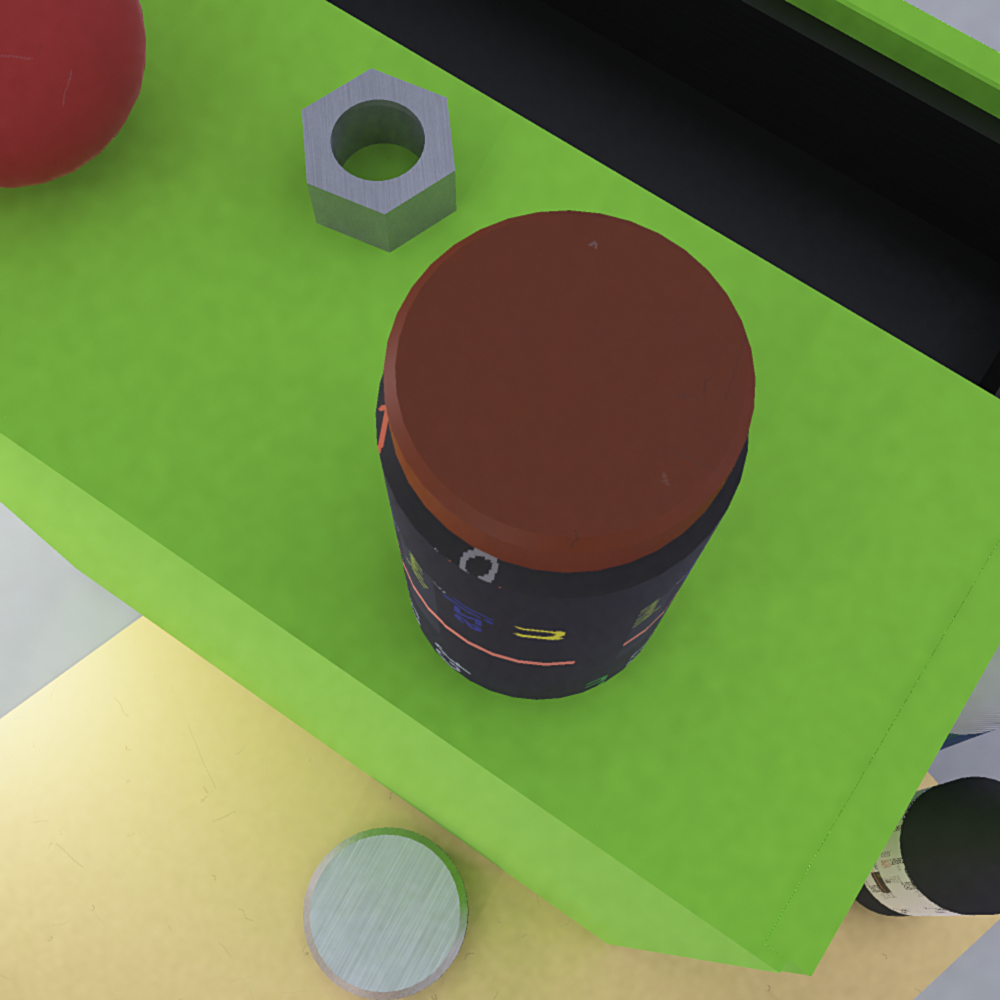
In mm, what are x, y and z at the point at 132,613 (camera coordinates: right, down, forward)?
(-212, 66, 750)

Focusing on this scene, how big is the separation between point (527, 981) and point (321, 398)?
0.454m

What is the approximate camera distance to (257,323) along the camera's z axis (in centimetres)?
34.6

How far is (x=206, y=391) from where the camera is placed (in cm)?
34.0

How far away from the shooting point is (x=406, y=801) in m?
0.712

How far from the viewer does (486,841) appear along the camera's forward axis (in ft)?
1.866

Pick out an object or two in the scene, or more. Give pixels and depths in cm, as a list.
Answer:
- nut (372, 123): 35.4 cm

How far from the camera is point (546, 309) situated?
207 mm

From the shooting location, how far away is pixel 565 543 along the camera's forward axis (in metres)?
0.196

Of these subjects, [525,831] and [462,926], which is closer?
[525,831]

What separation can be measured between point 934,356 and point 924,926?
39.6 centimetres

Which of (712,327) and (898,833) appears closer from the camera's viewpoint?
(712,327)

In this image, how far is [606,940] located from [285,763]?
19.9cm

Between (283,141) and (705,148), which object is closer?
(283,141)

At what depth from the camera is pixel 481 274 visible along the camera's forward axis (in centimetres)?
20.9

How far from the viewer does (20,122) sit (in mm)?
311

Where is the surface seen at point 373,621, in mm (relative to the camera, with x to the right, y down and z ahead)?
(-31, 30, 321)

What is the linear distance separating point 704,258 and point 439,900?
425 millimetres
